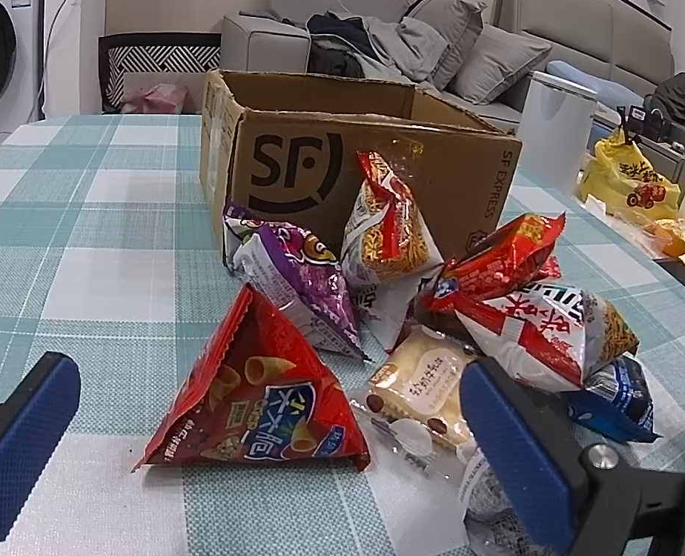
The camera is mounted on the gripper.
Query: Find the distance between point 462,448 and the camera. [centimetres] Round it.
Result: Its depth is about 23 centimetres.
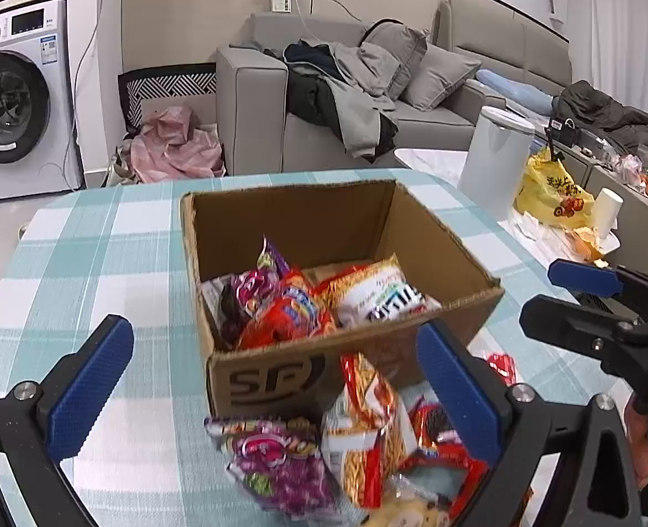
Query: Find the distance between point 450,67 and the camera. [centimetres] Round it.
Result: Its depth is about 185 centimetres.
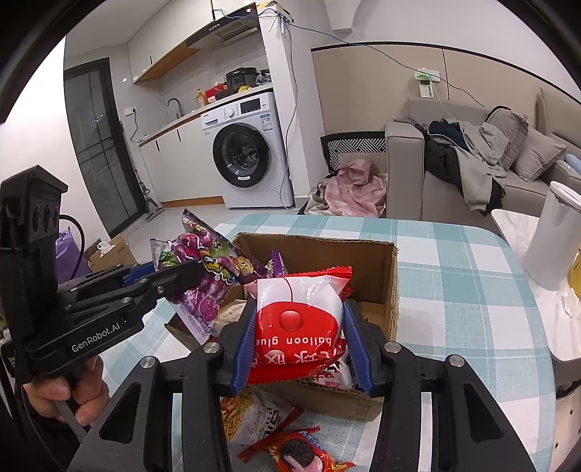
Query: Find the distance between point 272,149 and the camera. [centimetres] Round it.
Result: Its depth is about 150 centimetres.
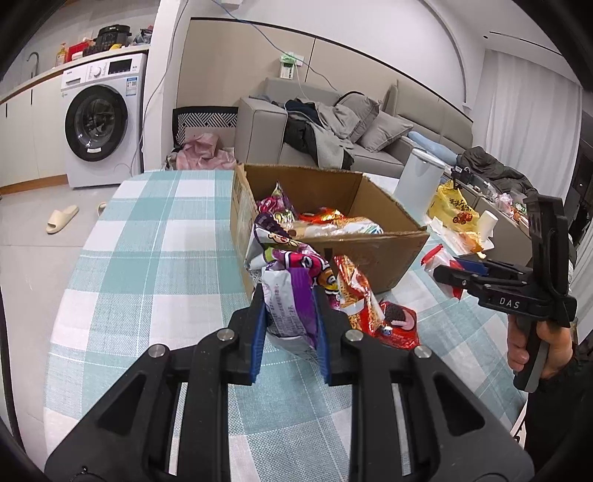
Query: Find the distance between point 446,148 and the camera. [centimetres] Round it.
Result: Its depth is about 247 centimetres.
